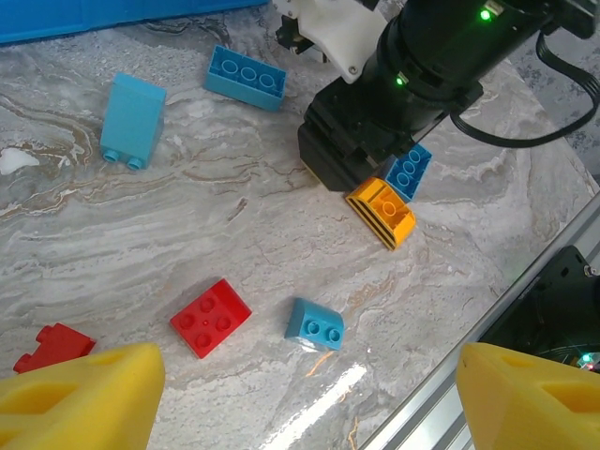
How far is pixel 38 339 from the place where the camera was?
192 mm

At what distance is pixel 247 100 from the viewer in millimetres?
313

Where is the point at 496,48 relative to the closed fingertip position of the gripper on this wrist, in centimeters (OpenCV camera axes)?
(8.5, -11.5, 7.0)

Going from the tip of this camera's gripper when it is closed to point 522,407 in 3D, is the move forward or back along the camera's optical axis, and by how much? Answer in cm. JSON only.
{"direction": "back", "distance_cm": 2.7}

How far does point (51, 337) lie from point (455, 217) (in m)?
0.345

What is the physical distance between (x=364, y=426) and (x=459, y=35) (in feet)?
0.844

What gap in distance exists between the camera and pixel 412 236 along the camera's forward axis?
0.344 m

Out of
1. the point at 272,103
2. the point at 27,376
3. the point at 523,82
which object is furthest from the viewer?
the point at 523,82

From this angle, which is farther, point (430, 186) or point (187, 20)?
point (430, 186)

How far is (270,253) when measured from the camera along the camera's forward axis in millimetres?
285

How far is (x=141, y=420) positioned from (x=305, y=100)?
0.313m

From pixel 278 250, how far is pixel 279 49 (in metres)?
0.203

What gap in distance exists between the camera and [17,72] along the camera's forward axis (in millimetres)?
256

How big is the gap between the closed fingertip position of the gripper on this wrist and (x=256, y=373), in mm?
176

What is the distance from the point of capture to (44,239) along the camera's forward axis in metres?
0.230

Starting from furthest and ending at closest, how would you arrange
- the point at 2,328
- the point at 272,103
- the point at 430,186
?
the point at 430,186 > the point at 272,103 > the point at 2,328

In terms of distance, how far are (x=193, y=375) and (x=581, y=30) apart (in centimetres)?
27.4

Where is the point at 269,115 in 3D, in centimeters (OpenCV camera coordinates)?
(-3.1, -9.7, 32.6)

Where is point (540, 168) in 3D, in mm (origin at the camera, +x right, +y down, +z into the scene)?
(296, -72, 458)

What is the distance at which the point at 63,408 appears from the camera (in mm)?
61

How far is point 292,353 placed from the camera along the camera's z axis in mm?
266

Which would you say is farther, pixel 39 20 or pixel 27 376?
pixel 39 20

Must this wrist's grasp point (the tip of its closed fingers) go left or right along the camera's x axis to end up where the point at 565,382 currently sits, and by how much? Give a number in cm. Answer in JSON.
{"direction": "right", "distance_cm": 4.8}

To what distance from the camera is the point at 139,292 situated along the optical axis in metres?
0.241

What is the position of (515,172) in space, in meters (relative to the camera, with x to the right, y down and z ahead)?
(0.251, -0.063, 0.436)

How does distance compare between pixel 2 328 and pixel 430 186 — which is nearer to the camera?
pixel 2 328

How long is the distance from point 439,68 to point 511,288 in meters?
0.277
